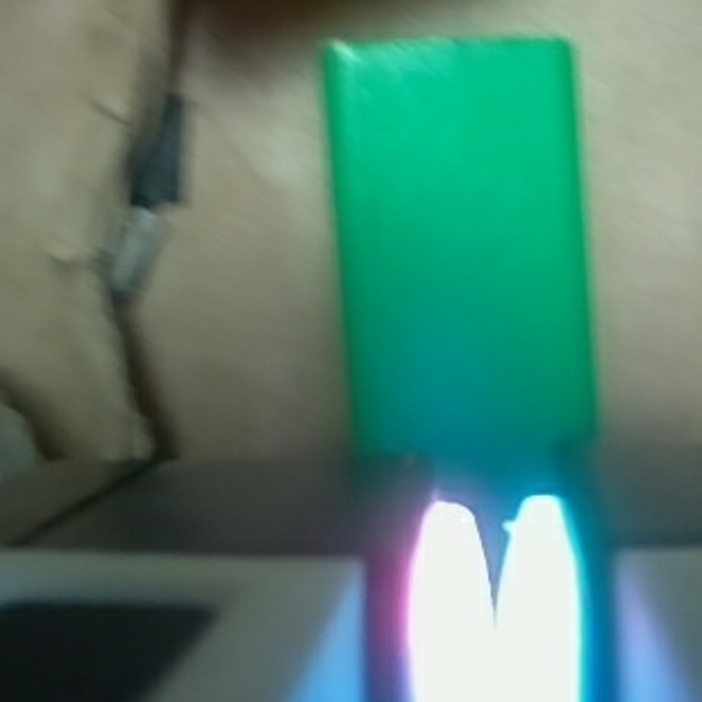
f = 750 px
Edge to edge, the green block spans three centimetres.
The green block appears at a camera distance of eight centimetres.
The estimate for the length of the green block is five centimetres.
